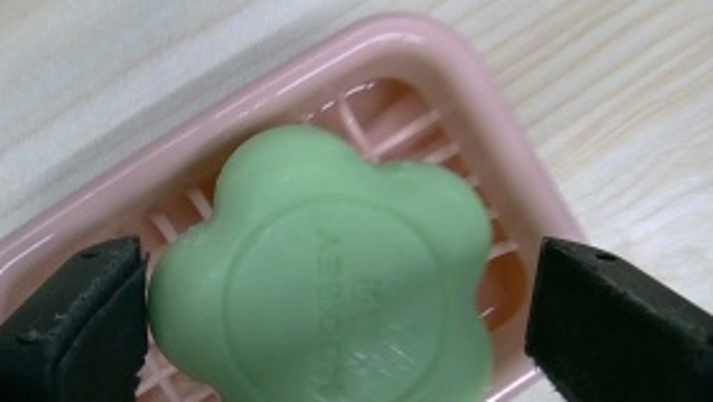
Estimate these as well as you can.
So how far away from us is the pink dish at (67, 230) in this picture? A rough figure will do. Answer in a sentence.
Relative to the camera, the pink dish at (67, 230) sits at a depth of 11 cm.
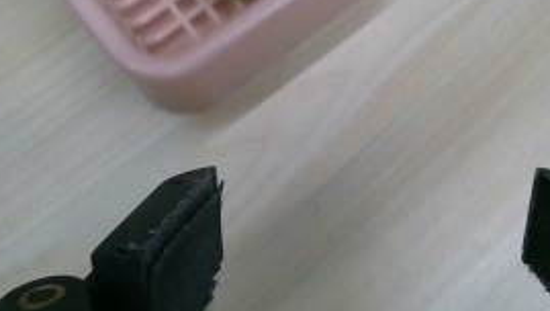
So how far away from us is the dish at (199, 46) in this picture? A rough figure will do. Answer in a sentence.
Relative to the camera, the dish at (199, 46) sits at a depth of 15 cm.
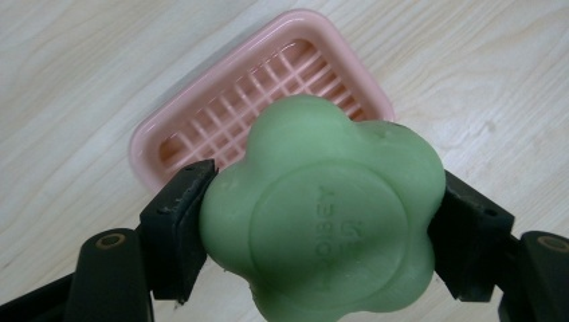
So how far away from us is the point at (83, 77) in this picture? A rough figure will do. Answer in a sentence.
Relative to the camera, the point at (83, 77) sits at a depth of 17 cm.
